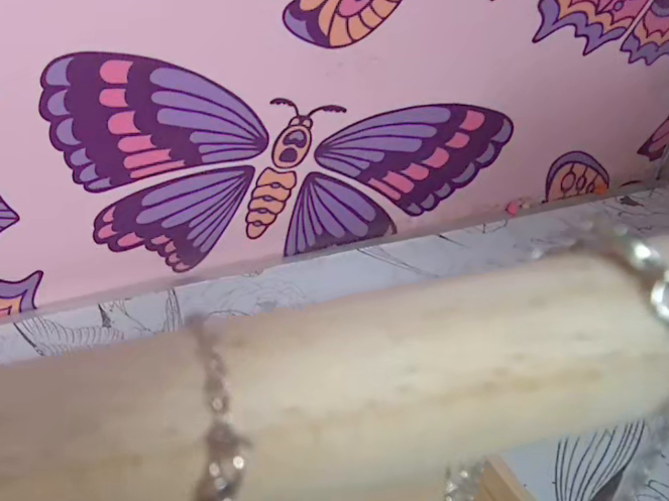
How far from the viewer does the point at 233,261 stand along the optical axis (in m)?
0.522

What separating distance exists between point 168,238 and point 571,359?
42.9cm

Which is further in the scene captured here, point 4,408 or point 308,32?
point 308,32

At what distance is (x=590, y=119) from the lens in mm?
645

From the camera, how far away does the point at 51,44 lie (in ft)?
1.213

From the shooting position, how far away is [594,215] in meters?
0.621

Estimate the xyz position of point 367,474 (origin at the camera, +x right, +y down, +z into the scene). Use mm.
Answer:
(2, 19, 65)

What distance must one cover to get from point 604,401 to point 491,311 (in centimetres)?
1.3

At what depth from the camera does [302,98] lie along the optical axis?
48.4 cm

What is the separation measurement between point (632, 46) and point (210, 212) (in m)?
0.363

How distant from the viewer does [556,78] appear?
60.1cm

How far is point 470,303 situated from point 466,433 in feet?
0.042

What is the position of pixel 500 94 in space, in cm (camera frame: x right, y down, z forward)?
(11.6, -11.3, 57.8)

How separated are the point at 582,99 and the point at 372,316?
598mm

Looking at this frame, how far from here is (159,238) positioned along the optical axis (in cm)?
47.5

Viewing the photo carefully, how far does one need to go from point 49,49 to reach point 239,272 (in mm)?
219

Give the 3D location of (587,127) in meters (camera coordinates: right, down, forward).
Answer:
(0.195, -0.097, 0.649)

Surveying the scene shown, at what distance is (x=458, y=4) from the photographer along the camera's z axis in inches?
20.27

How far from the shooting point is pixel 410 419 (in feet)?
0.217
